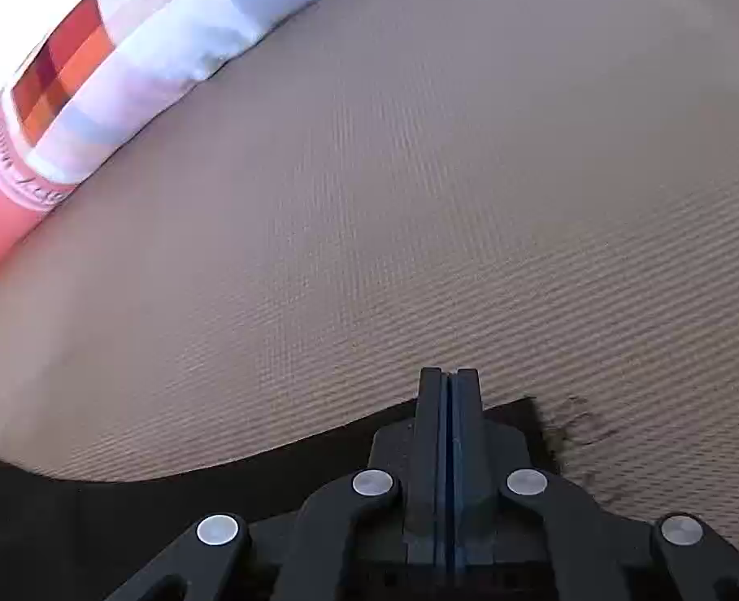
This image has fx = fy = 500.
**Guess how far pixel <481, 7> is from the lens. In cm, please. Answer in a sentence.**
The distance from the camera to pixel <481, 7> comes out to 27.1 cm.

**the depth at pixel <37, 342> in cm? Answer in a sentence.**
By my estimate, pixel <37, 342> is 41.1 cm from the camera.

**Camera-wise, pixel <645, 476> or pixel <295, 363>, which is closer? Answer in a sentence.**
Checking pixel <645, 476> against pixel <295, 363>, the one with less depth is pixel <645, 476>.

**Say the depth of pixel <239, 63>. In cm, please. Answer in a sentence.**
Along the camera's viewing axis, pixel <239, 63> is 41.2 cm out.

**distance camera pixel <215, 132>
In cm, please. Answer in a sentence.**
Pixel <215, 132> lies at roughly 36.9 cm from the camera.

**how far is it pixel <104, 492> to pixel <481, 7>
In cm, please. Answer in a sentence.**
The Euclidean distance from pixel <104, 492> to pixel <481, 7> measures 38.0 cm.

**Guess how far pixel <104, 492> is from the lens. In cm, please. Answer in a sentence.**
From the lens, pixel <104, 492> is about 25.8 cm away.

